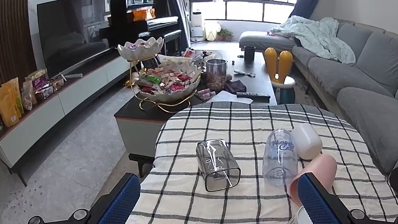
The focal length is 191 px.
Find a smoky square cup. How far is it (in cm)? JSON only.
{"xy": [218, 164], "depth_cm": 34.2}
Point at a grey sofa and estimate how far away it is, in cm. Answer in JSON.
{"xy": [376, 83], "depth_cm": 120.6}
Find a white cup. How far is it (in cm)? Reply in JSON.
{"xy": [306, 141], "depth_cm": 40.5}
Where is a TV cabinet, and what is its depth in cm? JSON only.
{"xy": [65, 92], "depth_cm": 118.8}
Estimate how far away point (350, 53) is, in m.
1.699
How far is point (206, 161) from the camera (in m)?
0.349
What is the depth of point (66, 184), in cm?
87.6
